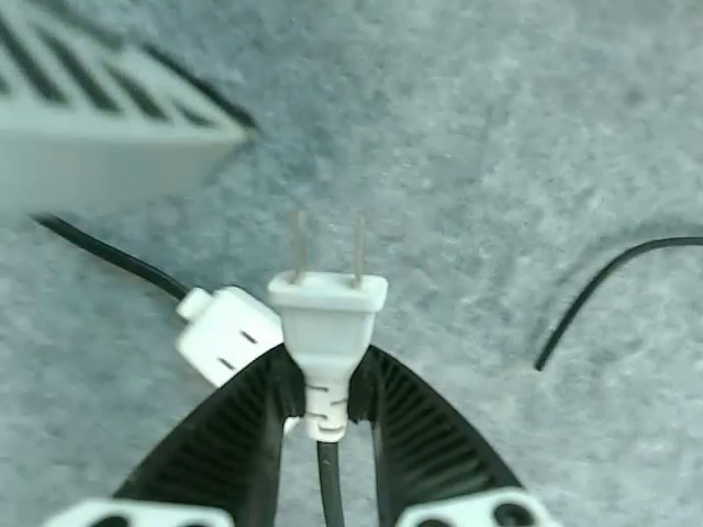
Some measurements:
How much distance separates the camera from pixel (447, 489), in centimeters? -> 8.1 cm
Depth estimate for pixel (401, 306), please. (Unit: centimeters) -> 18.8 cm
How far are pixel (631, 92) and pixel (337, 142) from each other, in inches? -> 4.5 in
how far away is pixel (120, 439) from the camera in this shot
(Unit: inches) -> 7.3 in
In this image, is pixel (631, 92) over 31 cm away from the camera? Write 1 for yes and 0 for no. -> 0
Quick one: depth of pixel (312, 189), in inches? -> 7.2 in
